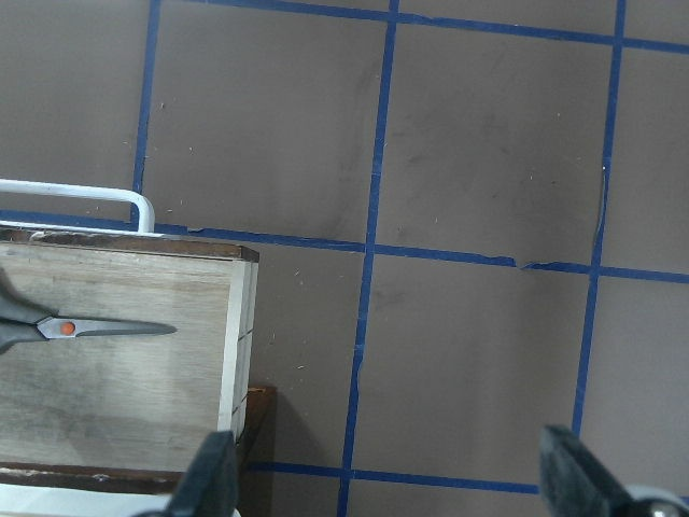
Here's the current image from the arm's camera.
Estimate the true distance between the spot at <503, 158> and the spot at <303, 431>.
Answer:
Around 35.3 centimeters.
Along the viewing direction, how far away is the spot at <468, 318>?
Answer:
I'd say 52.5 centimeters.
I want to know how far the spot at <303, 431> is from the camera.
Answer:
I'd estimate 52.6 centimeters.
